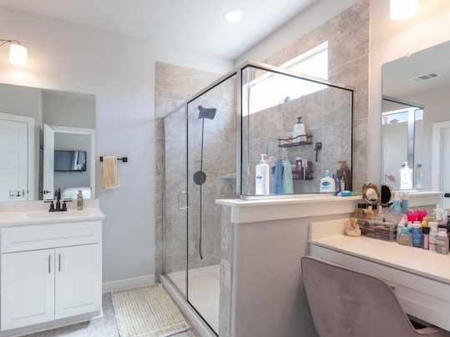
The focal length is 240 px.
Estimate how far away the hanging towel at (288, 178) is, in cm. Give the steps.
Edge pixels: (286, 159), (288, 194)
Physical size ≈ 28.5 cm
Size in pixels = √((288 − 286)² + (194 − 159)²) = 35 px
Depth = focal length × physical size ÷ size in pixels = 240 × 28.5 ÷ 35 = 195.4 cm
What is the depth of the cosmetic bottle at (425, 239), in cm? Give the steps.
Edge pixels: (426, 226), (425, 249)
Physical size ≈ 12.5 cm
Size in pixels = √((426 − 425)² + (249 − 226)²) = 23 px
Depth = focal length × physical size ÷ size in pixels = 240 × 12.5 ÷ 23 = 130.4 cm
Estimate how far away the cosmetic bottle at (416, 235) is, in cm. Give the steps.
Edge pixels: (416, 222), (417, 247)
Physical size ≈ 13.9 cm
Size in pixels = √((417 − 416)² + (247 − 222)²) = 25 px
Depth = focal length × physical size ÷ size in pixels = 240 × 13.9 ÷ 25 = 133.4 cm
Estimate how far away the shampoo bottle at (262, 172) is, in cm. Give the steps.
Edge pixels: (262, 153), (262, 195)
Physical size ≈ 28.0 cm
Size in pixels = 195 − 153 = 42 px
Depth = focal length × physical size ÷ size in pixels = 240 × 28.0 ÷ 42 = 160.0 cm
